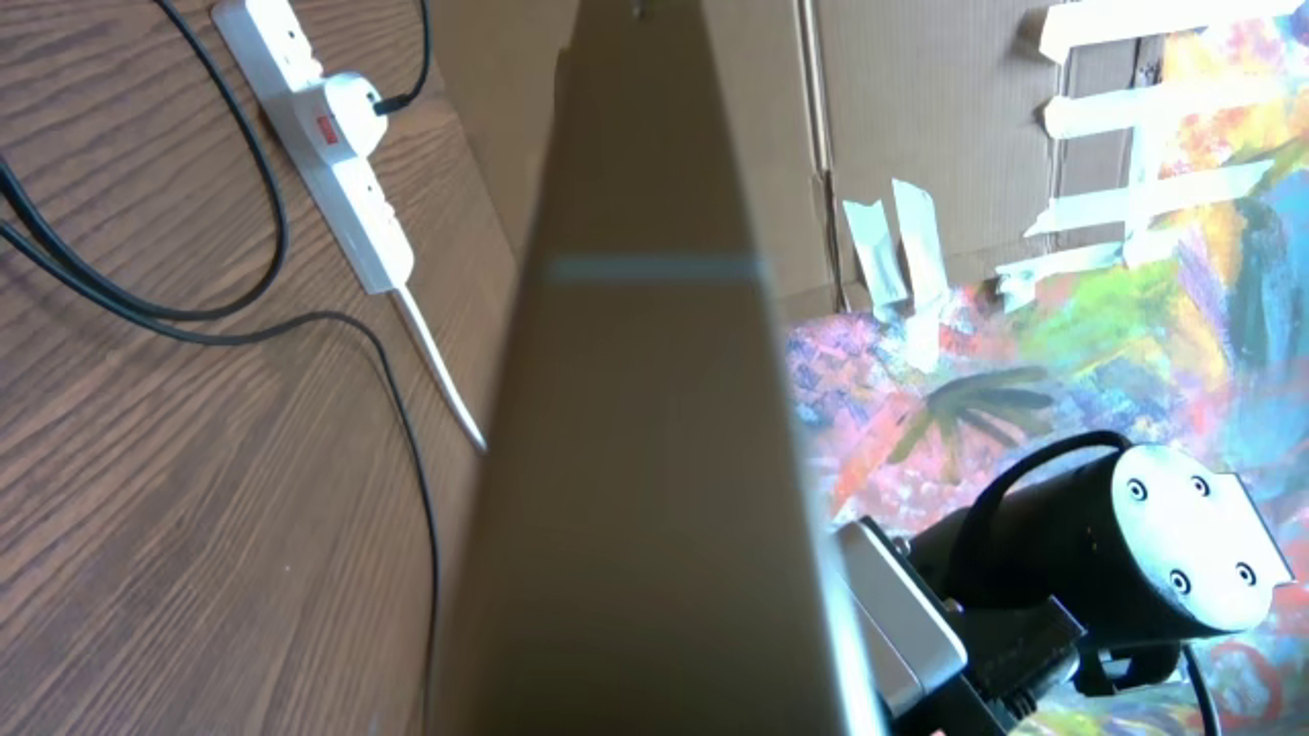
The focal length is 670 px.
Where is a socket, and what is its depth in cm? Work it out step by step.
Location: (330, 125)
Opposite edges: (291, 156), (371, 110)
Span in pixels = sqrt((371 - 291)^2 + (156 - 110)^2) = 92 px
True span ≈ 6.1 cm
Depth = focal length * true span / span in pixels = 670 * 6.1 / 92 = 44.4 cm
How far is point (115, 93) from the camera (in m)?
0.314
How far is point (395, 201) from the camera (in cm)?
58.8
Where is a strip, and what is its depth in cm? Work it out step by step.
Location: (1220, 185)
Opposite edges: (1037, 219), (1260, 178)
Span in pixels = sqrt((1260 - 1037)^2 + (219 - 178)^2) = 227 px
True span ≈ 31.8 cm
Depth = focal length * true span / span in pixels = 670 * 31.8 / 227 = 93.9 cm
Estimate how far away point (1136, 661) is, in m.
0.235
